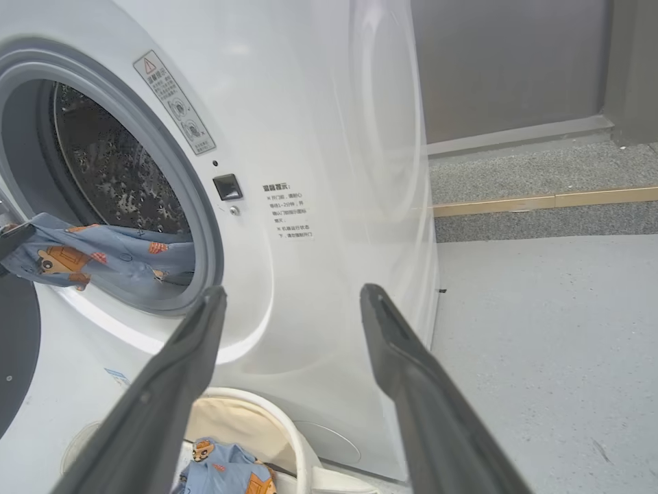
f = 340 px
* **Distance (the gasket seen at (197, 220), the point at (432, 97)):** 0.912 m
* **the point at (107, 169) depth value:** 0.441 m
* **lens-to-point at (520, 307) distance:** 0.702 m
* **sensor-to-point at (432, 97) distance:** 1.006 m
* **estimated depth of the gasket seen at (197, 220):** 0.309 m
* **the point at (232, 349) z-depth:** 0.424 m
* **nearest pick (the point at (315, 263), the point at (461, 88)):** the point at (315, 263)
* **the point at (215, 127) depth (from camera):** 0.246 m
